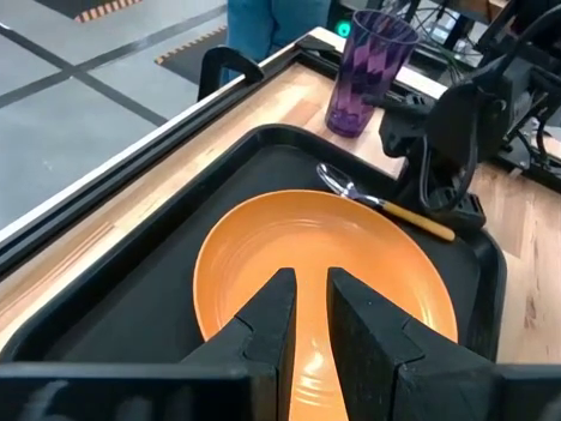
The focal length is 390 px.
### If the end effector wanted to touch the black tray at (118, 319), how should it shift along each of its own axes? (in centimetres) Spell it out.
fifteen centimetres to the left, fourteen centimetres down, eighteen centimetres forward

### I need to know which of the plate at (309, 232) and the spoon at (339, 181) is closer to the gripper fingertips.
the plate

